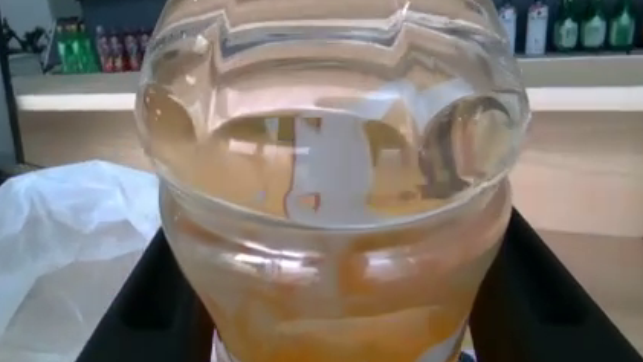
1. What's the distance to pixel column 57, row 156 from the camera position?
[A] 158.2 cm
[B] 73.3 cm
B
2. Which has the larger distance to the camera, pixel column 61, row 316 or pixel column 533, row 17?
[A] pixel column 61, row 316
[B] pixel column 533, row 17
B
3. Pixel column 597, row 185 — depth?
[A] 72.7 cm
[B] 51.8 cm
B
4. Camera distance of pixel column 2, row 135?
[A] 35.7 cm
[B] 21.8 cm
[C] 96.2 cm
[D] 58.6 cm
D
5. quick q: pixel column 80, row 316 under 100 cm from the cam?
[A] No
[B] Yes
B
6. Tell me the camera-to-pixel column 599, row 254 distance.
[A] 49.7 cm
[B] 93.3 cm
A
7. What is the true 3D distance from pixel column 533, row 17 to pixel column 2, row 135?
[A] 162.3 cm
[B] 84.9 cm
A
